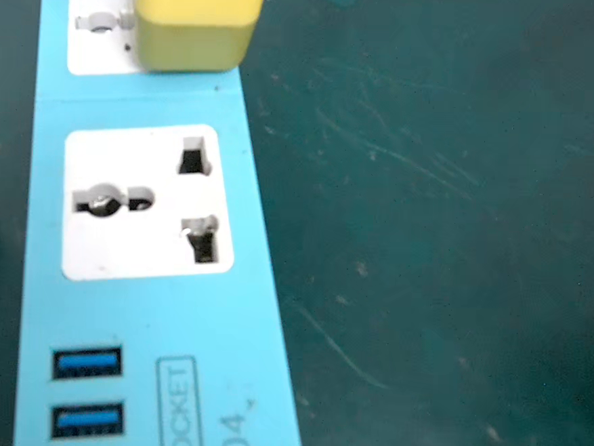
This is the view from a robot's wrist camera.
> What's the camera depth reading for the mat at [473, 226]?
In this image, the depth of the mat at [473, 226] is roughly 14.4 centimetres.
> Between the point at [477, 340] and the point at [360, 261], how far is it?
The real-world distance between the point at [360, 261] and the point at [477, 340] is approximately 3.3 centimetres.
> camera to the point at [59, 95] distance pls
In camera coordinates, the point at [59, 95] has a depth of 8.8 centimetres.
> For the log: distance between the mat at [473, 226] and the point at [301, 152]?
The mat at [473, 226] and the point at [301, 152] are 5.0 centimetres apart.
